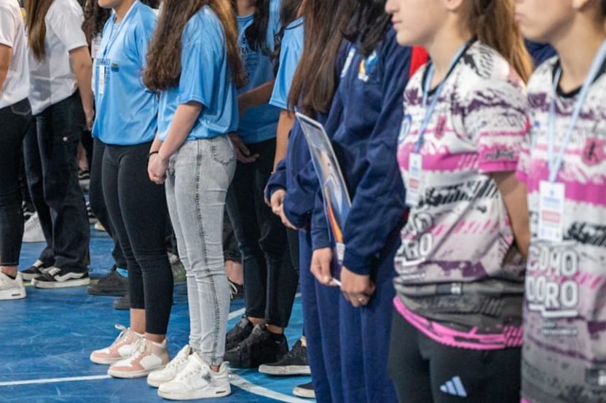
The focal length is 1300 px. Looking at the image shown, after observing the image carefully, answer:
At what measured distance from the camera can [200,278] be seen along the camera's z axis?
16.0 ft

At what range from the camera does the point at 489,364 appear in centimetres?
262

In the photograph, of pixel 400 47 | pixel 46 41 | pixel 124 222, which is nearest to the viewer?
pixel 400 47

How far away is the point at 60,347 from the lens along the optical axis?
562 cm

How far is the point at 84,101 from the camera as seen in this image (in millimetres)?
6262

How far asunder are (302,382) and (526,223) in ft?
8.53

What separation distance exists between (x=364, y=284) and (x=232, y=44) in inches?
75.1

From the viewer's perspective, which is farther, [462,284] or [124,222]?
[124,222]

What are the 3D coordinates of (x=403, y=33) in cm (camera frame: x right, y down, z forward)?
(22, -36, 279)

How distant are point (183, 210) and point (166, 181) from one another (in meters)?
0.14

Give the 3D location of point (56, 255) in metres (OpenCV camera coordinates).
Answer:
(-1.30, 0.28, 6.81)

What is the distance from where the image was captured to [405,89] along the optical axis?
9.67ft

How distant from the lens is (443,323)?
8.80 ft

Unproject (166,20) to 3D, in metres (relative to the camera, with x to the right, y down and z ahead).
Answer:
(-0.50, -0.67, 4.77)

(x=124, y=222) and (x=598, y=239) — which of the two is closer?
(x=598, y=239)

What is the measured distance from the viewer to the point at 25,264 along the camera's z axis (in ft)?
23.6

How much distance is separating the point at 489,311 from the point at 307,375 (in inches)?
103

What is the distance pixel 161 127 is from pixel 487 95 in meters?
2.37

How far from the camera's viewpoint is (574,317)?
2.34 m

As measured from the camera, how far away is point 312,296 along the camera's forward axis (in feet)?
12.2

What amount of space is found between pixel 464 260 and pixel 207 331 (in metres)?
2.39

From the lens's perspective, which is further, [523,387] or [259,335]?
[259,335]

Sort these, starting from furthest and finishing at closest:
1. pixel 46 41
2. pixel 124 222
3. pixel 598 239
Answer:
pixel 46 41 → pixel 124 222 → pixel 598 239
